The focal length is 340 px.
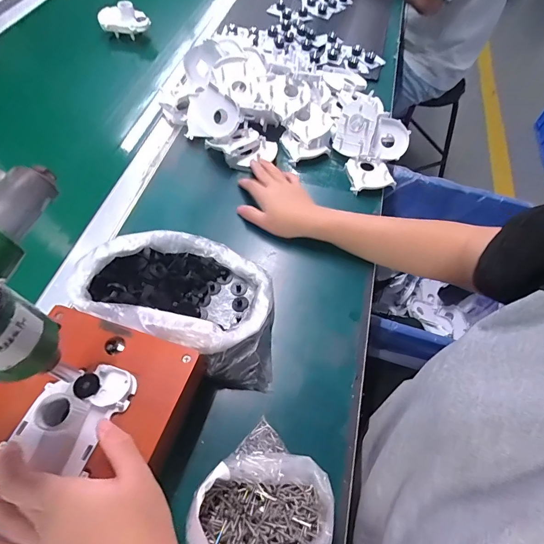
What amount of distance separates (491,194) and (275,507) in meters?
0.74

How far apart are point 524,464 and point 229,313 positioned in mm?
316

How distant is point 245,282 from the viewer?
444 mm

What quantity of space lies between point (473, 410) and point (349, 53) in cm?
73.2

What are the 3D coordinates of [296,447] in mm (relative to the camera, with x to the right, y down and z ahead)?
(26, 179, 346)

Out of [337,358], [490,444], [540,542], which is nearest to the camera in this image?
[540,542]

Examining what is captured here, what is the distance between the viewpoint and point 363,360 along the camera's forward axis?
1.283ft

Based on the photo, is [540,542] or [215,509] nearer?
[540,542]

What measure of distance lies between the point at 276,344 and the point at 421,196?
571 millimetres

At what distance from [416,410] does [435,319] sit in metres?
0.63

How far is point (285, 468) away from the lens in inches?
11.61

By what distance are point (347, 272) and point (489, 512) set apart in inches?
11.65

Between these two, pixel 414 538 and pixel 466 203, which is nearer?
pixel 414 538

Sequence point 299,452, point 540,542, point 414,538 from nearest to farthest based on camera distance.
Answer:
point 540,542, point 414,538, point 299,452

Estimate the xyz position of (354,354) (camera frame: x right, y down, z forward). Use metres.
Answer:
(0.099, 0.097, 0.395)

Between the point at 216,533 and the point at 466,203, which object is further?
the point at 466,203

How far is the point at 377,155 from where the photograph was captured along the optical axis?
0.54 metres

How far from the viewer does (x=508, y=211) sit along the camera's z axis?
72.2cm

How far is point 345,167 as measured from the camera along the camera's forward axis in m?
0.55

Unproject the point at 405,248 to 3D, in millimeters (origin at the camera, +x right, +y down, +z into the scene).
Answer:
(177, -31, 437)

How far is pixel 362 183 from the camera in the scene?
1.710 ft

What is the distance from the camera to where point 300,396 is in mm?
371

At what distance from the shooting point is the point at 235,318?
420mm
